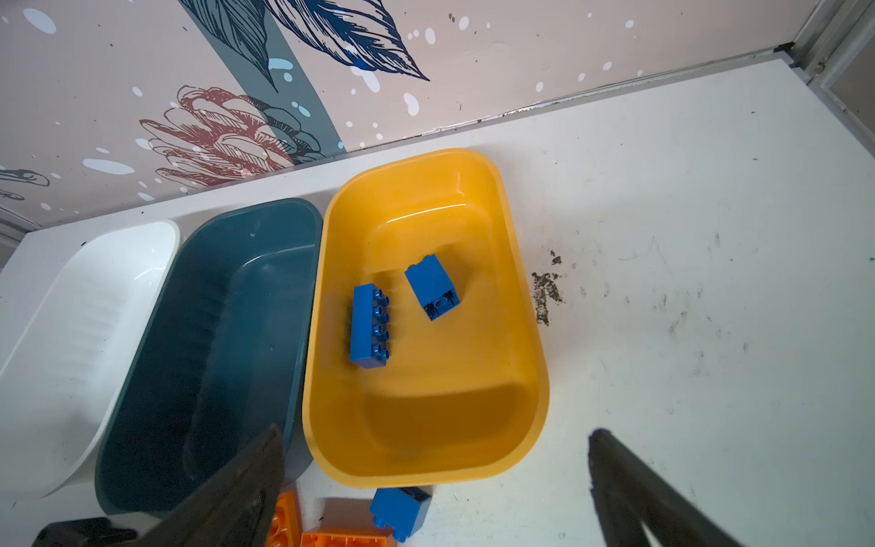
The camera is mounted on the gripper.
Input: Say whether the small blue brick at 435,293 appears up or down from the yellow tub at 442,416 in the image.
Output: up
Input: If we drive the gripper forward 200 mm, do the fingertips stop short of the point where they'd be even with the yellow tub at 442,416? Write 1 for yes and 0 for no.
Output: 0
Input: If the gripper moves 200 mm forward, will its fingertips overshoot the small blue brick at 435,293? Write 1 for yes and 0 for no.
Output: 1
